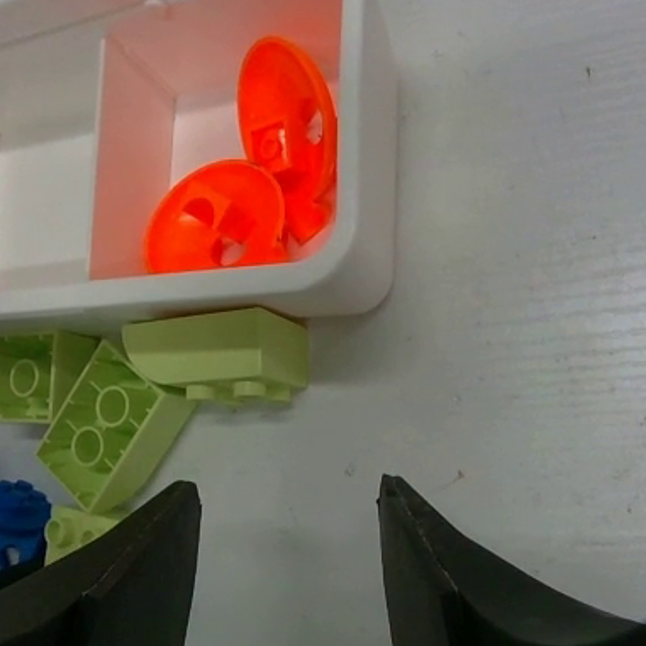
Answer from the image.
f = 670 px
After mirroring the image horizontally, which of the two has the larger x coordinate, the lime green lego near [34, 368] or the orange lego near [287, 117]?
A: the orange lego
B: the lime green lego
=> B
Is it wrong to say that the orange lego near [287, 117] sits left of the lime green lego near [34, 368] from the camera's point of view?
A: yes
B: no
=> A
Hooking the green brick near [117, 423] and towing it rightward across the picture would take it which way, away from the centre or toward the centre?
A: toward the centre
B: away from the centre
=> A
